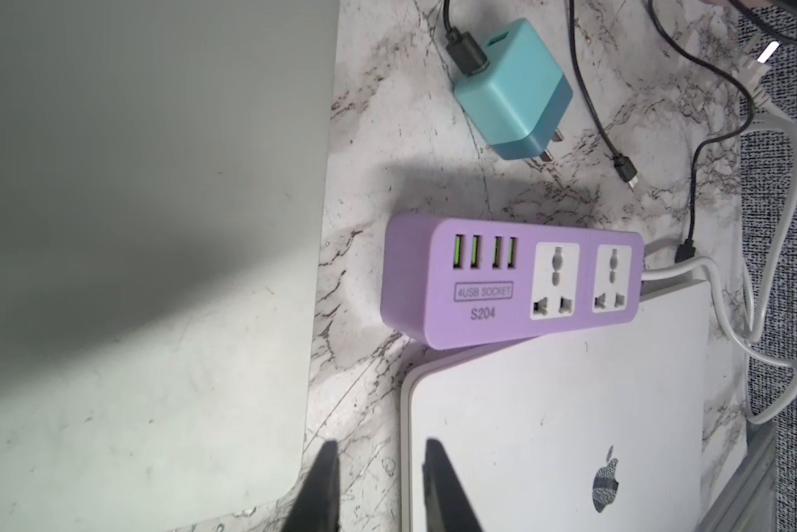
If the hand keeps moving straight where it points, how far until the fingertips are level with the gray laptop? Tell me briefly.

Roughly 4.1 cm ahead of the tips.

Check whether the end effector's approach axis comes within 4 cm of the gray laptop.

no

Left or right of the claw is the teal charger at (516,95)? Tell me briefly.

Right, as far as I can tell.

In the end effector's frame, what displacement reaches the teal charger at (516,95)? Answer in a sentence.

It's 6.3 cm to the right, 5.6 cm up and 12.0 cm forward.

